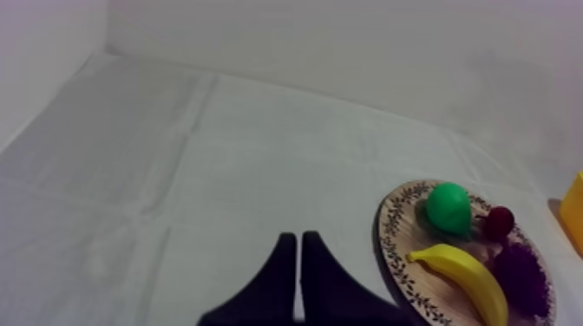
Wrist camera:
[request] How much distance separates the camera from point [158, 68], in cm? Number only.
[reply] 61.3
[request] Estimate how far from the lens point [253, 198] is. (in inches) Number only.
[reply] 15.9
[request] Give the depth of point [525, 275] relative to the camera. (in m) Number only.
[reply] 0.332
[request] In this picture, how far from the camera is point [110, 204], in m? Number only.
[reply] 0.330
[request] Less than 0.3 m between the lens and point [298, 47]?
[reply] No.
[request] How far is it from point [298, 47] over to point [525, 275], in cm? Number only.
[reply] 56.6
